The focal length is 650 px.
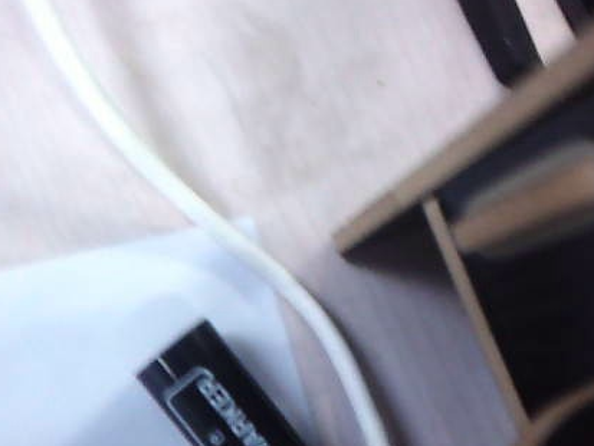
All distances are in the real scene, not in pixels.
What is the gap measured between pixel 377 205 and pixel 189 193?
4.3 centimetres

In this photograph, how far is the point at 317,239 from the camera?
152 mm

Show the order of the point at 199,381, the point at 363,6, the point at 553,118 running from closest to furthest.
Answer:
the point at 553,118 → the point at 199,381 → the point at 363,6

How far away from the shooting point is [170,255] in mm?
141

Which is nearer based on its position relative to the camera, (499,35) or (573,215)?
(573,215)

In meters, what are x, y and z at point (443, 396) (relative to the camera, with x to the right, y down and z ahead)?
(0.034, 0.040, 0.149)

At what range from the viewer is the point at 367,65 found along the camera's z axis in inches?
6.66

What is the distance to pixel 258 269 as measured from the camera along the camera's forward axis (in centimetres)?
14.4

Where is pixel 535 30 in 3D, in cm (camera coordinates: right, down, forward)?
(6.5, -5.2, 18.6)

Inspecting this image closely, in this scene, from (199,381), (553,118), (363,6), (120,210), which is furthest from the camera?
(363,6)

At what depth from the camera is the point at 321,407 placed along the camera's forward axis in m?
0.141

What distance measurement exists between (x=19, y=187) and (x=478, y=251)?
0.093m

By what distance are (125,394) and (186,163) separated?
0.052 meters

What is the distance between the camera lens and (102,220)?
0.138 meters

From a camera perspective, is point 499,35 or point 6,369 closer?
point 6,369

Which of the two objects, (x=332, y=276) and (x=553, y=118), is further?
(x=332, y=276)

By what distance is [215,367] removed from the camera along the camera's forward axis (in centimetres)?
12.0

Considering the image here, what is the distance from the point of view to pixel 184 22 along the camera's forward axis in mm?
157

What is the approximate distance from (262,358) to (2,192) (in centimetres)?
6.5

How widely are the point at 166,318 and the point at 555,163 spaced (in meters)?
0.085

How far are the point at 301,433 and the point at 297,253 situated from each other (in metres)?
0.040

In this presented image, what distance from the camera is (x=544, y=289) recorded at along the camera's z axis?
9.0cm

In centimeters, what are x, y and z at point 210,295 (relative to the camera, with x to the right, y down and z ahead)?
(-1.9, 1.6, 14.1)
